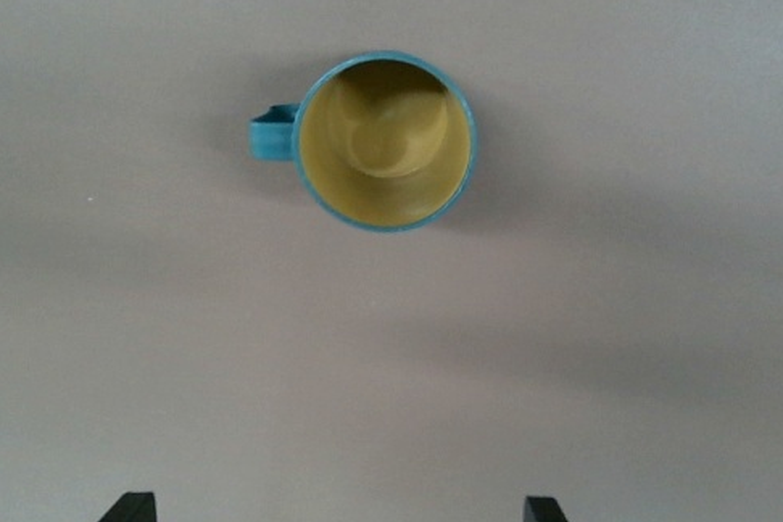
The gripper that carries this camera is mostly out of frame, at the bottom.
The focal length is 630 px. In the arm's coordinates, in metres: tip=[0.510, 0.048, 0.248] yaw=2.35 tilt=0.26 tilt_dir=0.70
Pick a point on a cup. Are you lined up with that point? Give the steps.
Cup: pixel (377, 139)
Where the gripper would land: (374, 233)
Error right in the picture ≈ 0.003 m
Error up in the picture ≈ 0.060 m
Picture right, in the arm's axes = (cos(yaw), sin(yaw)) = (cos(2.35), sin(2.35)) = (-0.703, 0.711)
Picture up, in the arm's axes = (-sin(yaw), cos(yaw)) = (-0.711, -0.703)
Move = error right * picture right + error up * picture up = 0.003 * (-0.703, 0.711) + 0.060 * (-0.711, -0.703) = (-0.045, -0.040) m
Goal = tip + move = (0.510, 0.048) + (-0.045, -0.040) = (0.465, 0.008) m
Length of the move = sqrt((-0.045)^2 + (-0.040)^2) = 0.060 m
Lined up (within 0.02 m)? 0.060 >= 0.02, so no
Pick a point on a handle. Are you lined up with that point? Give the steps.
Handle: pixel (271, 131)
Where the gripper would land: (374, 233)
Error right in the picture ≈ -0.045 m
Error up in the picture ≈ 0.075 m
Picture right, in the arm's axes = (cos(yaw), sin(yaw)) = (cos(2.35), sin(2.35)) = (-0.703, 0.711)
Picture up, in the arm's axes = (-sin(yaw), cos(yaw)) = (-0.711, -0.703)
Move = error right * picture right + error up * picture up = -0.045 * (-0.703, 0.711) + 0.075 * (-0.711, -0.703) = (-0.022, -0.085) m
Goal = tip + move = (0.510, 0.048) + (-0.022, -0.085) = (0.488, -0.037) m
Length of the move = sqrt((-0.022)^2 + (-0.085)^2) = 0.088 m
Lined up (within 0.02 m)? 0.088 >= 0.02, so no
